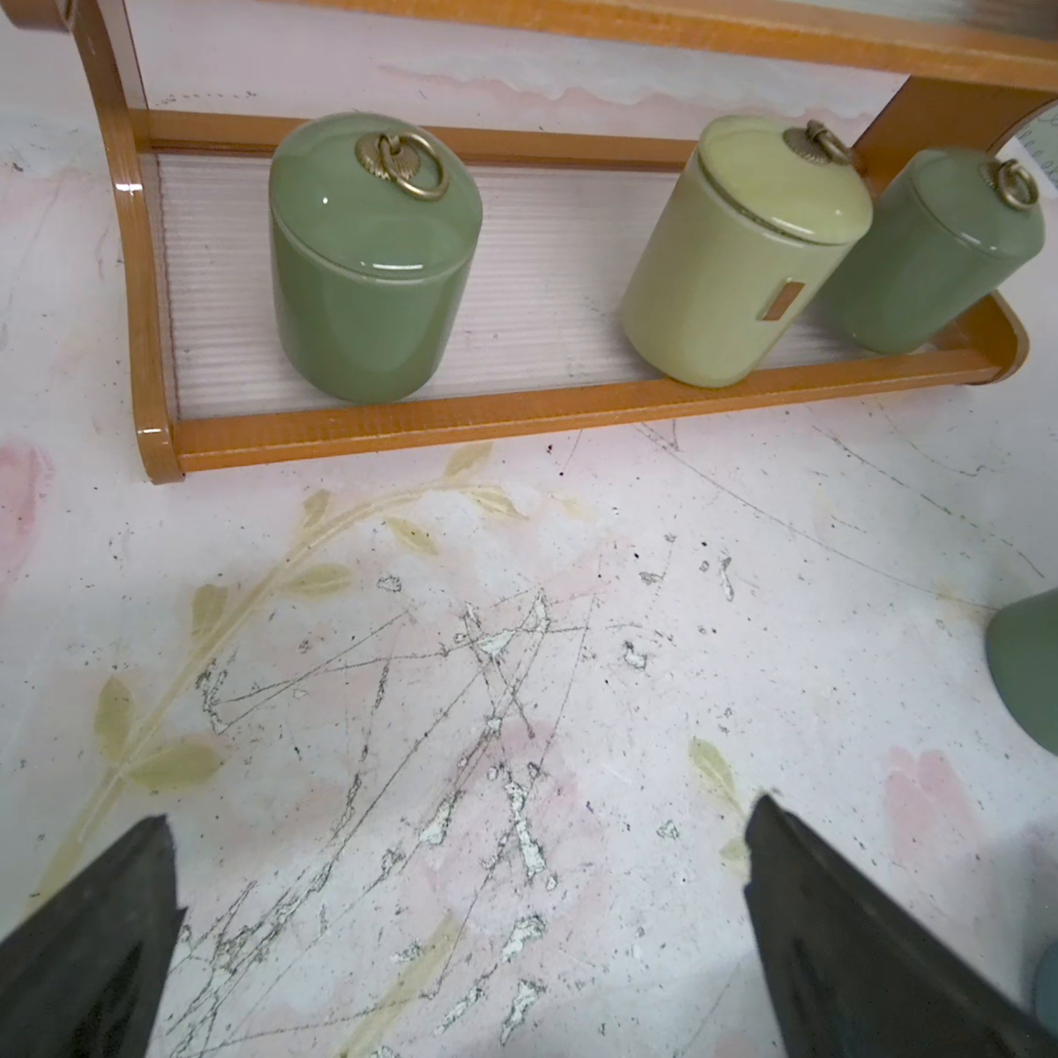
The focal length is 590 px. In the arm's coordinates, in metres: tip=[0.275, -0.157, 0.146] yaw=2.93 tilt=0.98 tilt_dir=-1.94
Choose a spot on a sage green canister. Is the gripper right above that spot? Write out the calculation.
Sage green canister: pixel (368, 189)
Going straight down, the gripper lands at: (382, 852)
Gap right in the picture ≈ -0.026 m
Gap up in the picture ≈ 0.175 m
Picture right, in the arm's axes = (cos(yaw), sin(yaw)) = (cos(2.93), sin(2.93)) = (-0.978, 0.210)
Picture up, in the arm's axes = (-sin(yaw), cos(yaw)) = (-0.210, -0.978)
Move = gap right · picture right + gap up · picture up = -0.026 · (-0.978, 0.210) + 0.175 · (-0.210, -0.978) = (-0.011, -0.177) m
New position = tip + move = (0.275, -0.157) + (-0.011, -0.177) = (0.264, -0.334) m
Distance to move = √((-0.011)² + (-0.177)²) = 0.177 m
Lined up (within 0.02 m)? 0.177 ≥ 0.02, so no
